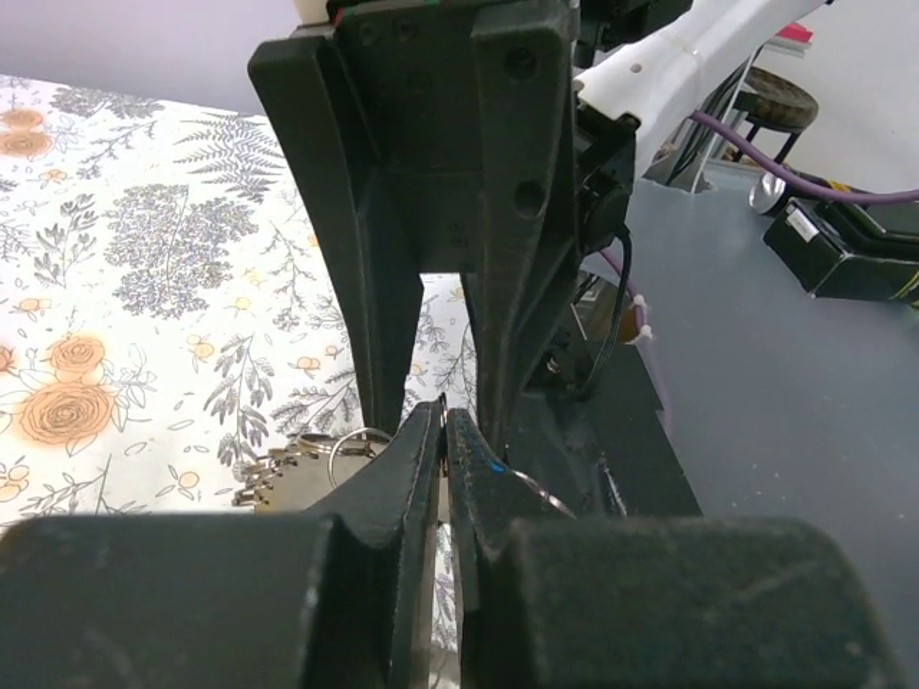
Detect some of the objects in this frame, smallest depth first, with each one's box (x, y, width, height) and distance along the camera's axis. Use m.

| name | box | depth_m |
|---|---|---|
| black box | [764, 200, 155, 106] | 0.566 |
| round stool | [745, 67, 73, 97] | 1.441 |

